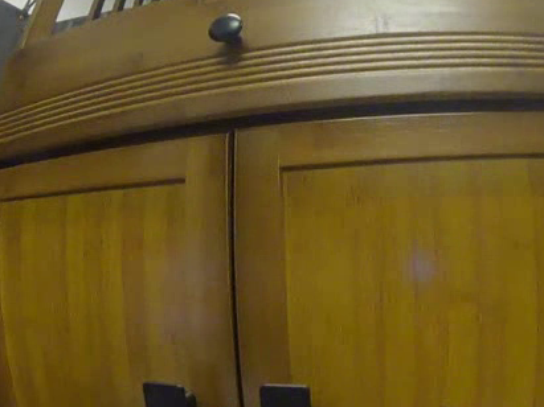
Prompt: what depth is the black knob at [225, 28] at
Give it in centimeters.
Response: 29.9 centimetres

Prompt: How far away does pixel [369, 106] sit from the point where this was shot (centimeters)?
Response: 27.6 centimetres

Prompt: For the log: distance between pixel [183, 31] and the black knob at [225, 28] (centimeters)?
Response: 5.7 centimetres

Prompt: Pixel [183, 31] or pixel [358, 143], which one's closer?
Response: pixel [358, 143]

